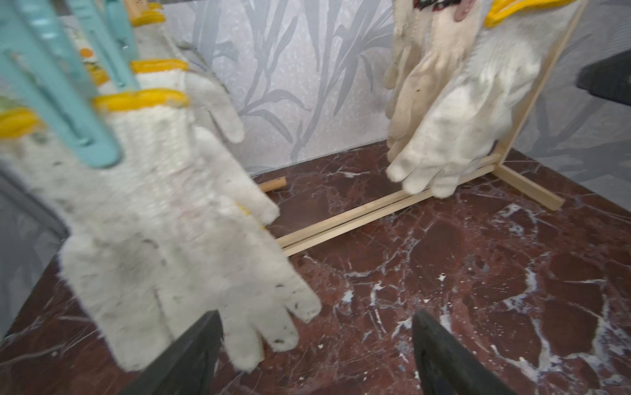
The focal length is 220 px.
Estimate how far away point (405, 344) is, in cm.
30.2
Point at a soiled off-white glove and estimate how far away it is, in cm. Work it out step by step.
Position in the image: (467, 119)
Opposite edges: (459, 72), (512, 108)
Apparent size = sqrt((512 - 459)**2 + (108 - 72)**2) = 64 px
Physical size ~ 6.3 cm
Depth = focal length * physical size / apparent size = 220 * 6.3 / 64 = 21.7 cm
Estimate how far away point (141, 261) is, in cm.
13.7
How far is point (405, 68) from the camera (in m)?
0.33
